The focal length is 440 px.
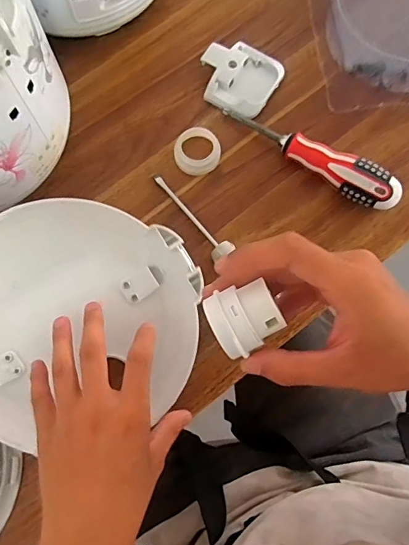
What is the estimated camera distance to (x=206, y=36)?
19.26 inches

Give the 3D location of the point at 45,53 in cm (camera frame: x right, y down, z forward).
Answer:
(-12.7, -17.3, 35.4)

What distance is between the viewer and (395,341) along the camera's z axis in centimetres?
23.6

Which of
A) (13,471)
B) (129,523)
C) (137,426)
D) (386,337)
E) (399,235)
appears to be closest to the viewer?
(386,337)

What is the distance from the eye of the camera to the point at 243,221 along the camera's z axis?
0.428 m

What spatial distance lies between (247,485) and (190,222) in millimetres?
292

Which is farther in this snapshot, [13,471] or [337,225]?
[337,225]

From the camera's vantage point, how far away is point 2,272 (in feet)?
1.144

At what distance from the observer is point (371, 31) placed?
1.629 feet

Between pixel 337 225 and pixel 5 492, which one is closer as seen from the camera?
pixel 5 492

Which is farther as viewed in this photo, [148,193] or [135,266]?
[148,193]

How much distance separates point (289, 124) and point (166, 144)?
126 mm

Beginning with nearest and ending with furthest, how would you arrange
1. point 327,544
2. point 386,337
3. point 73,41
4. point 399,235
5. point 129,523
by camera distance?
1. point 386,337
2. point 129,523
3. point 327,544
4. point 399,235
5. point 73,41

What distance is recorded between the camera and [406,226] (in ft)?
1.425

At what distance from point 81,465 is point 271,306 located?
15.5cm

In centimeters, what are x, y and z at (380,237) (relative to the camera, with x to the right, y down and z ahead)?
(16.9, -3.2, 43.2)

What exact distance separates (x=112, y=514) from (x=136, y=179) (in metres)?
0.305

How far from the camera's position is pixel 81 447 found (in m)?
0.272

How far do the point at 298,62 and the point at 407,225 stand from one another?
20.6cm

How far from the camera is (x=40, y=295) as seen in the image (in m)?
0.364

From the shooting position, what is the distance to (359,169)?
0.411 metres

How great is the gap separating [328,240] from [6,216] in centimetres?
29.2

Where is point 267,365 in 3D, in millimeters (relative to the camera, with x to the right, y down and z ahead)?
(35, 53, 247)
